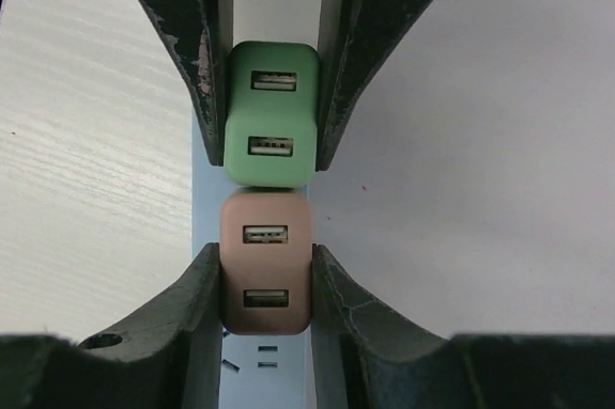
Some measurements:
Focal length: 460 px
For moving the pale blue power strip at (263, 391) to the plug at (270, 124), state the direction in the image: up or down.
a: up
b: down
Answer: a
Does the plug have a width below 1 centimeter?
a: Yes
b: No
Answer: b
